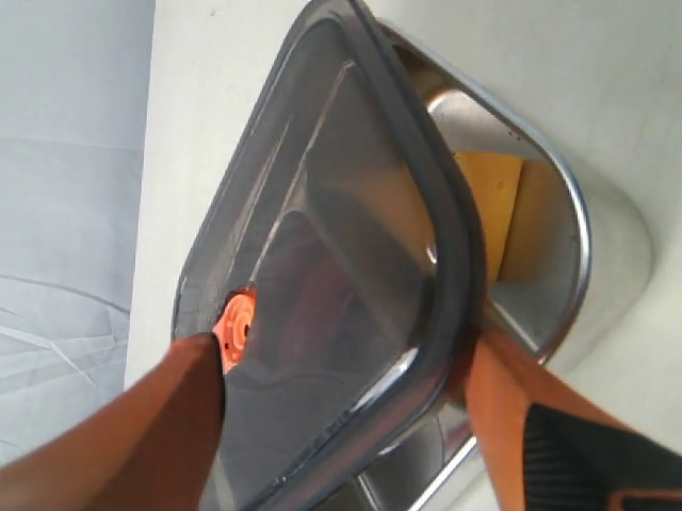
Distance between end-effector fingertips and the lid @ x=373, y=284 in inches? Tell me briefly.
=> Looks like 1.2 in.
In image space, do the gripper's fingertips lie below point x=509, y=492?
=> No.
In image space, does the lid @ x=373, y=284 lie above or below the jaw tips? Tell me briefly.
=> In the camera image, the lid @ x=373, y=284 is above the jaw tips.
